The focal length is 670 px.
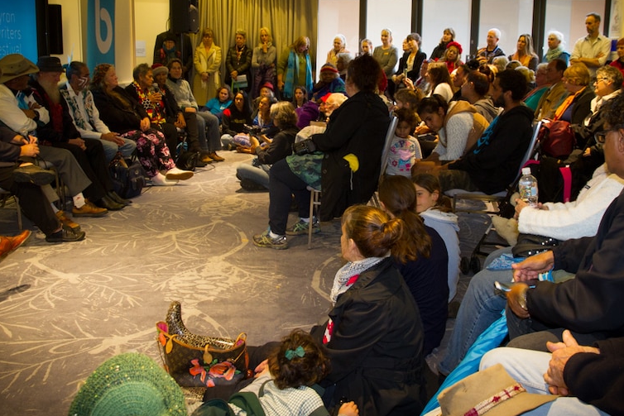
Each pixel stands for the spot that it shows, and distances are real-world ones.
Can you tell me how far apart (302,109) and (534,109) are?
221 centimetres

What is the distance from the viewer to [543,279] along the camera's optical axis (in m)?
2.48

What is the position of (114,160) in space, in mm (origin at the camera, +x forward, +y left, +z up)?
(5947, 1750, 426)

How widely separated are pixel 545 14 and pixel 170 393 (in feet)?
34.3

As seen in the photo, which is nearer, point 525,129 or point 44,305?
point 44,305

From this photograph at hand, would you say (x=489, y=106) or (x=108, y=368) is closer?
(x=108, y=368)

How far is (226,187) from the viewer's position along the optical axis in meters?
6.56

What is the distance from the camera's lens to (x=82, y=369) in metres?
2.89

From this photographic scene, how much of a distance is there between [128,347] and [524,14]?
9.36 m

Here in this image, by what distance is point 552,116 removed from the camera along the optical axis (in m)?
5.73

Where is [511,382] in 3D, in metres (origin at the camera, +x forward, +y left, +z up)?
(1.81, -0.53, -0.46)

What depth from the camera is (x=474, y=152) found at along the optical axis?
14.6ft

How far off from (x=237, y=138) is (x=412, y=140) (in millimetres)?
4013

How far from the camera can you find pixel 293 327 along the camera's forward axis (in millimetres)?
3358

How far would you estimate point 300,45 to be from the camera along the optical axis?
10.6m

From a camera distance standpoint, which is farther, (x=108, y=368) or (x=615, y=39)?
(x=615, y=39)

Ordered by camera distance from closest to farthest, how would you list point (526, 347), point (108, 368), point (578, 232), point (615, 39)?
1. point (108, 368)
2. point (526, 347)
3. point (578, 232)
4. point (615, 39)

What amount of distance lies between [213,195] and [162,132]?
128cm

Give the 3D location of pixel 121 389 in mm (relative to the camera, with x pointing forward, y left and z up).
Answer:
(1351, 383, -364)

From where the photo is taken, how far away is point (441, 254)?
9.59 ft

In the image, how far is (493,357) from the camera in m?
1.99

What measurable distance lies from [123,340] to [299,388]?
141 centimetres

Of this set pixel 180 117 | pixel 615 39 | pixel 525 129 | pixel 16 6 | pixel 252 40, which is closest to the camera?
pixel 525 129
